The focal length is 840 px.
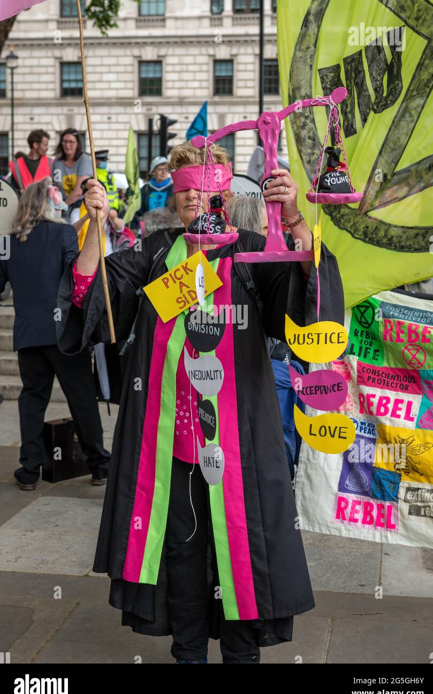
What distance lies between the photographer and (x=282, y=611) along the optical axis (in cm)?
292

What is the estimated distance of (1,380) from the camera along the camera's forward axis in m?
8.86

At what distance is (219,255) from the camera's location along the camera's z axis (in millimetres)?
3001

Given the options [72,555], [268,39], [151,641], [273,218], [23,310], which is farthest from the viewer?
[268,39]

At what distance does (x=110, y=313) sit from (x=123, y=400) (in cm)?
37

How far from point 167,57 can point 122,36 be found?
224 cm

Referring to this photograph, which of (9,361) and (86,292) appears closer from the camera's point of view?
(86,292)

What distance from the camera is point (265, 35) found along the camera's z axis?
3760 centimetres

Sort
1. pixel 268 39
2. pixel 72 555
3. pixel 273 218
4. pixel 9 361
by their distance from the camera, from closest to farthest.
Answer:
pixel 273 218 → pixel 72 555 → pixel 9 361 → pixel 268 39

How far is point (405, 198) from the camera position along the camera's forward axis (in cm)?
365

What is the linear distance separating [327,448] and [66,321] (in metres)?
1.08

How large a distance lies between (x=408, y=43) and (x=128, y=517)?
7.56 ft

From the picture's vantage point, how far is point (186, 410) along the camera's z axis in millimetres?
3018

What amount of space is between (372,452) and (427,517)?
419 millimetres

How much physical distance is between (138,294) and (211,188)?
1.57 ft

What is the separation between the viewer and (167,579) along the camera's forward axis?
121 inches

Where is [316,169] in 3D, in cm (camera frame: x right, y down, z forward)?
(35, -61, 289)

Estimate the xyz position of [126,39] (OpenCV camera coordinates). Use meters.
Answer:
(-4.11, -14.07, 38.21)

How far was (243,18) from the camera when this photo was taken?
37750mm

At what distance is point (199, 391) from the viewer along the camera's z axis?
2884 millimetres

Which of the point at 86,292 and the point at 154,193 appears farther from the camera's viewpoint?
the point at 154,193

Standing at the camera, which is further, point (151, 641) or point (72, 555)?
point (72, 555)

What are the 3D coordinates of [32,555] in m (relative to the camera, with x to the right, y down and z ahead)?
(-1.00, 1.14, 4.60)
